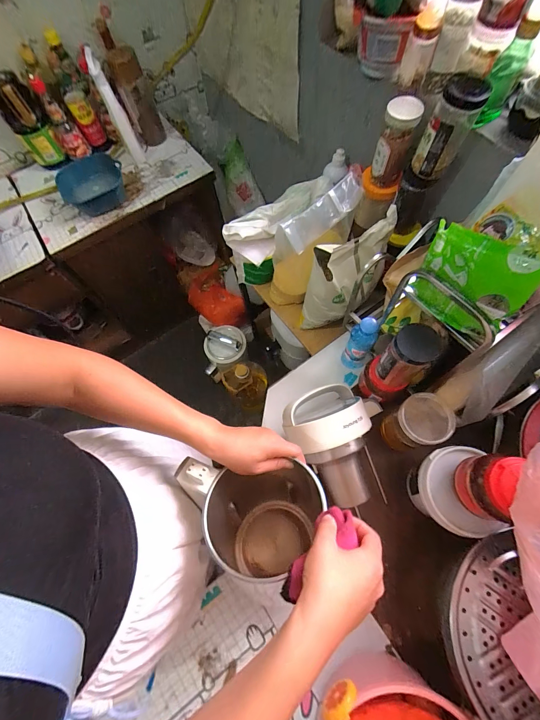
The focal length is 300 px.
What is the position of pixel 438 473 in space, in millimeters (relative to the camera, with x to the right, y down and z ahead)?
(272, 183, 486)

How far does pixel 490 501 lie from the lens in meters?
0.397

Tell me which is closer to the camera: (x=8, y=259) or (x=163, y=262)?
(x=8, y=259)

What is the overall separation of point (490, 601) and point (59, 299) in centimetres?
138.8

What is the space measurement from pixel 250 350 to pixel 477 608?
1.213 meters

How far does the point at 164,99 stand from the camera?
1160 mm

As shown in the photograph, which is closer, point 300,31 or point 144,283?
point 300,31

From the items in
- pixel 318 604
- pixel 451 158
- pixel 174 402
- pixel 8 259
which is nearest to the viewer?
pixel 318 604

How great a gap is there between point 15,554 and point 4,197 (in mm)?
1364

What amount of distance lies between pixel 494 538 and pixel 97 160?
53.51 inches

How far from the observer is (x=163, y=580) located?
359mm

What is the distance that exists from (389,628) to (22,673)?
0.571 meters

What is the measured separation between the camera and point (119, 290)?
3.822 ft

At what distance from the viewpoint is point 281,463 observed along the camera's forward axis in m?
0.420

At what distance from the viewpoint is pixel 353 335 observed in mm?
581

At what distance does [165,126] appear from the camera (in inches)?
41.74

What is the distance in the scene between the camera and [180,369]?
128.1 centimetres

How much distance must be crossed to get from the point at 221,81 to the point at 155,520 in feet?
4.902

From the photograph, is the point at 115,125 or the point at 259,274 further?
the point at 115,125

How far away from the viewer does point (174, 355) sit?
49.92 inches

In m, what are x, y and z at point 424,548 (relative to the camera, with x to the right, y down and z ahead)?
(0.297, 0.364, 0.580)

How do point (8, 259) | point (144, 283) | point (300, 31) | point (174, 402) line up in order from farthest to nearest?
point (144, 283) → point (8, 259) → point (300, 31) → point (174, 402)

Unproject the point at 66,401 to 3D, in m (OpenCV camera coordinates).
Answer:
(-0.227, 0.047, 0.336)
